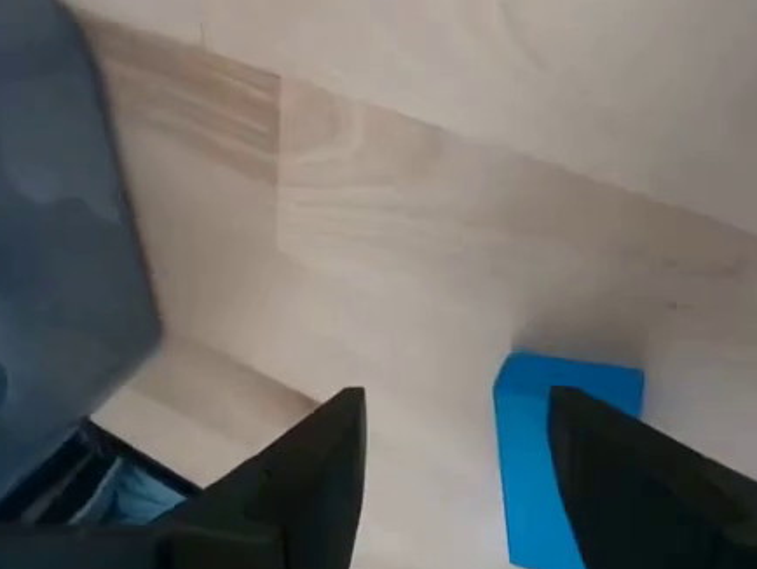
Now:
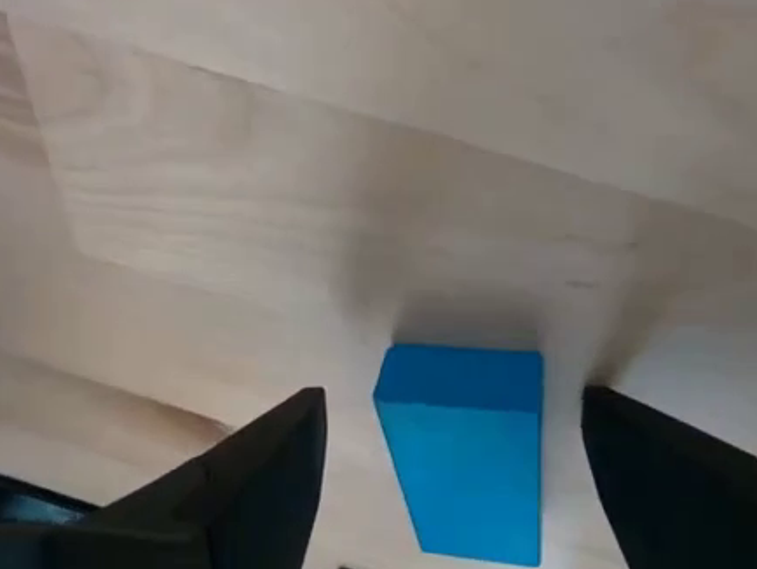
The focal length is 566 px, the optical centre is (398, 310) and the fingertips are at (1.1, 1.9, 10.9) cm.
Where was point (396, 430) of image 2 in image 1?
[507, 435]
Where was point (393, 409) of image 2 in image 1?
[506, 414]
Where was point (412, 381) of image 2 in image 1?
[524, 387]
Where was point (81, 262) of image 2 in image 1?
[277, 259]
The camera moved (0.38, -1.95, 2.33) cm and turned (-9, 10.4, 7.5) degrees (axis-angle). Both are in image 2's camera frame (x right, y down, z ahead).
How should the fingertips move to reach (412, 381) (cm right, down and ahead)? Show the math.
In image 1: (524, 387)
Lens distortion: small
Without the rotation = (524, 387) rotated by (9, -10.4, -7.5) degrees = (422, 287)
Parallax in y = 287 - 381 = -94 px
Pixels from centre = 287 - 310 = -23 px
Depth = (focal length · move down - pixels from centre · move ahead) / parallax = (566 · (-1.95) - (-23) · 2.33) / (-94) = (-1103.7 - (-53.59)) / (-94) = -1050.11 / (-94) = 11.2 cm
Right of the camera = (x - centre x) · depth / focal length = (412 - 398) · 11.2 / 566 = 0.3 cm
Down from the camera = (y - centre y) · depth / focal length = (381 - 310) · 11.2 / 566 = 1.4 cm
Offset = (right, down, depth) - fingertips = (0.3, 1.4, 11.2) - (1.1, 1.9, 10.9) = (-0.8, -0.5, 0.3) cm
Is that point where the fingertips would close? yes
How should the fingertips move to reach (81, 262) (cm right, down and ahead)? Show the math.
In image 1: (277, 259)
Lens distortion: small
Without the rotation = (277, 259) rotated by (9, -10.4, -7.5) degrees = (147, 186)
Parallax in y = 186 - 262 = -76 px
Pixels from centre = 186 - 310 = -124 px
Depth = (focal length · move down - pixels from centre · move ahead) / parallax = (566 · (-1.95) - (-124) · 2.33) / (-76) = (-1103.7 - (-288.92)) / (-76) = -814.78 / (-76) = 10.7 cm
Right of the camera = (x - centre x) · depth / focal length = (81 - 398) · 10.7 / 566 = -6.0 cm
Down from the camera = (y - centre y) · depth / focal length = (262 - 310) · 10.7 / 566 = -0.9 cm
Offset = (right, down, depth) - fingertips = (-6.0, -0.9, 10.7) - (1.1, 1.9, 10.9) = (-7.1, -2.8, -0.2) cm
Is that point where the fingertips would close? no
